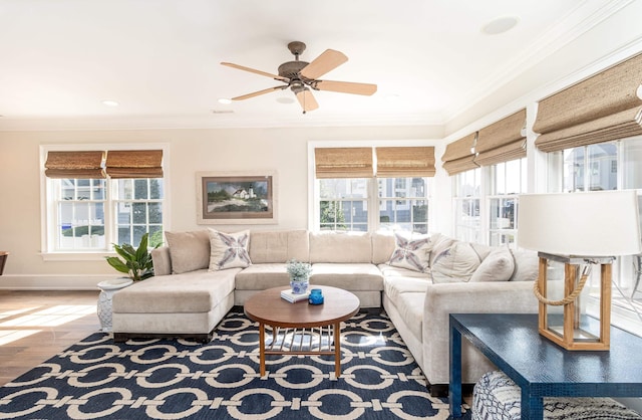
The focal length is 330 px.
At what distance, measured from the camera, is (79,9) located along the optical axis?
6.85 ft

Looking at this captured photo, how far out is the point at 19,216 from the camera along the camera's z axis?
4879mm

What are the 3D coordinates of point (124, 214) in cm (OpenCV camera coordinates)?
(-295, 7, 498)

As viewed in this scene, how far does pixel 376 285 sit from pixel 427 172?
1.93 m

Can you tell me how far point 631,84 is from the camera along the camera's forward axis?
1779 mm

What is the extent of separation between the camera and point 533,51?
8.61 ft

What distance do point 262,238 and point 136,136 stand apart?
2.44 metres

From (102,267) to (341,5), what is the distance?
15.9 feet

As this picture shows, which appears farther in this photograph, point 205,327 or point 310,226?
point 310,226

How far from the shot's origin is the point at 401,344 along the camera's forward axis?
2941 millimetres

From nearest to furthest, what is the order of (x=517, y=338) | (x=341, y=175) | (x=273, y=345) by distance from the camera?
1. (x=517, y=338)
2. (x=273, y=345)
3. (x=341, y=175)

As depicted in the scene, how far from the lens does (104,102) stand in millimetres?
4039

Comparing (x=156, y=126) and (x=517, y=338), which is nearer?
(x=517, y=338)

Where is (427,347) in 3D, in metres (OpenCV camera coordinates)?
(0.70, 0.90, 2.17)

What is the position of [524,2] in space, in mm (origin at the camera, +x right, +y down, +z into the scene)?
(1252, -1277, 2041)

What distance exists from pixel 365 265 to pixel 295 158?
6.00ft

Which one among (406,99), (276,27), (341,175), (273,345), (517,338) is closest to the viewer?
(517,338)

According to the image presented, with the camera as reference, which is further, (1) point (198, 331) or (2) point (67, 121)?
(2) point (67, 121)

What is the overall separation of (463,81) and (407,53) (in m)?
0.99

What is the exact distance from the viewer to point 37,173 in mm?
4871

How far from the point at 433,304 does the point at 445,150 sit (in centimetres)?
300

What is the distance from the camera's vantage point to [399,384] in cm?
230

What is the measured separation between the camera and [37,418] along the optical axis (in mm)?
1969
